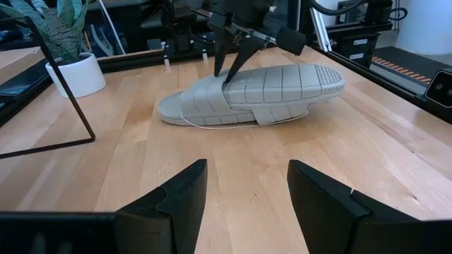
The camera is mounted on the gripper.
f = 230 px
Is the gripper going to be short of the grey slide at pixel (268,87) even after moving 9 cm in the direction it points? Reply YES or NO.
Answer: YES
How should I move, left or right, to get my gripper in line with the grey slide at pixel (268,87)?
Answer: right
